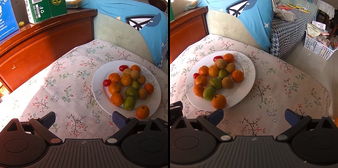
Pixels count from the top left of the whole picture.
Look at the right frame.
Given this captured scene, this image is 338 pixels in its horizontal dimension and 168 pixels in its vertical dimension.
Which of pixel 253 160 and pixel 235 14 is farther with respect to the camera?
pixel 235 14

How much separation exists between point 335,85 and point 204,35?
1082mm

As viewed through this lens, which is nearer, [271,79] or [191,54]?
[271,79]

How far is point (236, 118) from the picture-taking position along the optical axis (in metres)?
0.197

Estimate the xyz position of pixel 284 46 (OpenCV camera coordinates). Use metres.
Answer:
(0.186, -0.229, 0.546)

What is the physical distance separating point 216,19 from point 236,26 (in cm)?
12.4

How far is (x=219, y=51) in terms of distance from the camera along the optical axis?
32.2 centimetres

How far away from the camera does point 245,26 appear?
27.1 cm

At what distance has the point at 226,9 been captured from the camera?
25.9cm

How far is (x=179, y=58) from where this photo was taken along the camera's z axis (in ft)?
1.019

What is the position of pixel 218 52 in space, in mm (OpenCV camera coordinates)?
(-119, -107, 298)

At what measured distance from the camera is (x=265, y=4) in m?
0.204

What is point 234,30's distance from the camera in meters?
0.326

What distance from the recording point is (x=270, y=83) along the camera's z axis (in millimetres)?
244

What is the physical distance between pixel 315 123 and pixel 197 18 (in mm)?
517

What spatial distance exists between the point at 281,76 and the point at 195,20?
436 millimetres

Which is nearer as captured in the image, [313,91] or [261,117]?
[261,117]
